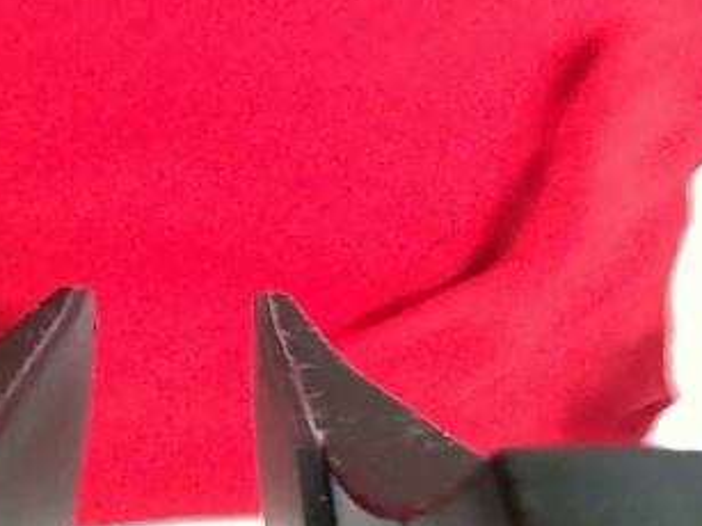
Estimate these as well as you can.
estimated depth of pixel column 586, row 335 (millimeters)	449
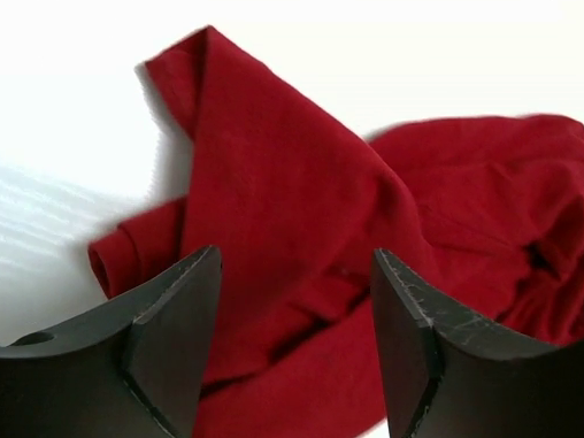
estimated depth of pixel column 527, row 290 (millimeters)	343
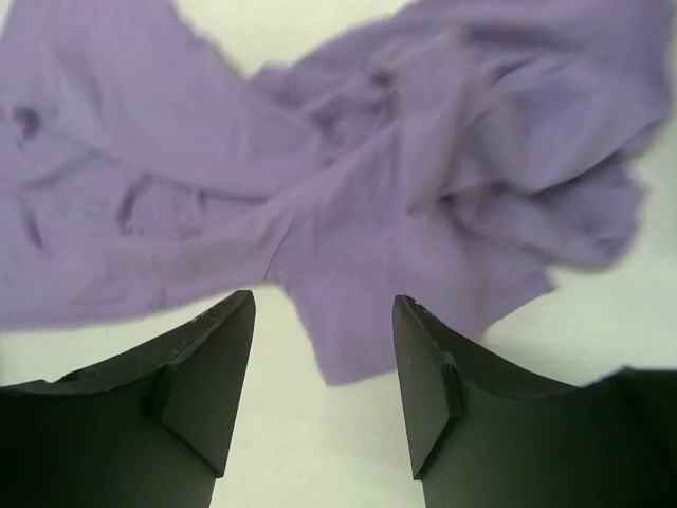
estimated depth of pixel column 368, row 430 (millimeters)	281
